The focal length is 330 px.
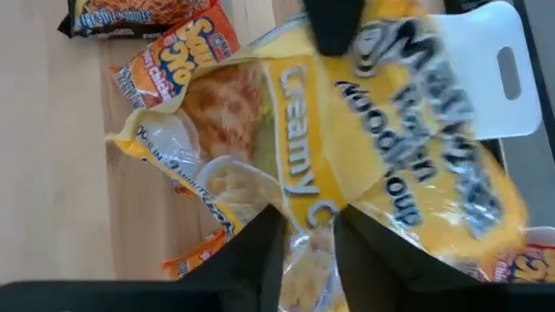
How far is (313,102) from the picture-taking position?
10.7 cm

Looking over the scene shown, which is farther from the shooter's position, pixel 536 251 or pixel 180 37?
pixel 536 251

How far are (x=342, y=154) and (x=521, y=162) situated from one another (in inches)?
70.88

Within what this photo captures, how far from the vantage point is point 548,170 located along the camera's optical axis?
1.535 metres

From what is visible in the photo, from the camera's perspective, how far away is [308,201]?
0.101m

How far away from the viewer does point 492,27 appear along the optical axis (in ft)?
1.122

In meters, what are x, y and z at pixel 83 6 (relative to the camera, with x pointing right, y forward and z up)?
(-0.166, 0.277, 0.128)

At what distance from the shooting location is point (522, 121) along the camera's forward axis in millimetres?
323

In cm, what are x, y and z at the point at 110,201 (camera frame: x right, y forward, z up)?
(-14.8, 28.6, -4.0)

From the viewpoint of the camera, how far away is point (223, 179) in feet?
0.382

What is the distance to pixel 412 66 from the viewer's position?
0.105 meters

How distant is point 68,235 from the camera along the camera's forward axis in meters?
0.273

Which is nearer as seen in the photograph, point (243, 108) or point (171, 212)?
point (243, 108)

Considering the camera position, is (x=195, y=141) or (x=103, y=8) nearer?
(x=195, y=141)

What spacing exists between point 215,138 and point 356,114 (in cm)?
5.1

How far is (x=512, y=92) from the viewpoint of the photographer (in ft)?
1.144

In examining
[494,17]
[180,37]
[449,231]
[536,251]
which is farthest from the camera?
[494,17]

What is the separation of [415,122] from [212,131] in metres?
0.071

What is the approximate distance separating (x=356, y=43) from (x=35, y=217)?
295 millimetres

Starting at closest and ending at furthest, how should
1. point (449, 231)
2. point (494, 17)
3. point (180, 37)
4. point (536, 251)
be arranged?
point (449, 231) < point (180, 37) < point (536, 251) < point (494, 17)

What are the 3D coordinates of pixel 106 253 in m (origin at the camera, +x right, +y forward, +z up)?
(-0.149, 0.278, -0.085)

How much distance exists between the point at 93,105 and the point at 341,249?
11.23 inches

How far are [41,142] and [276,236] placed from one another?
288 mm
